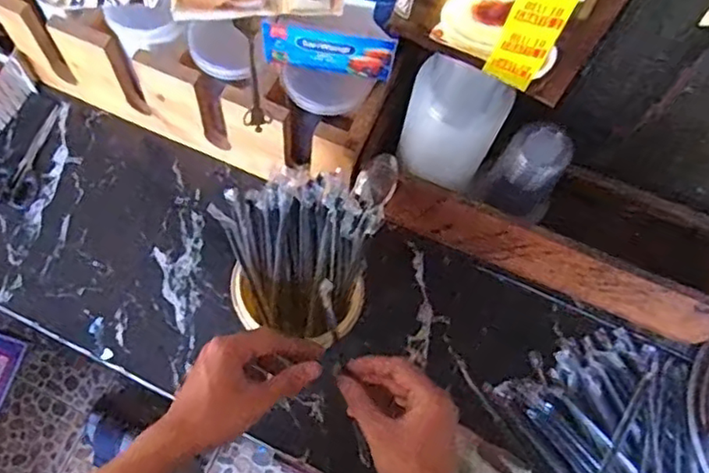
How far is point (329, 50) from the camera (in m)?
0.608
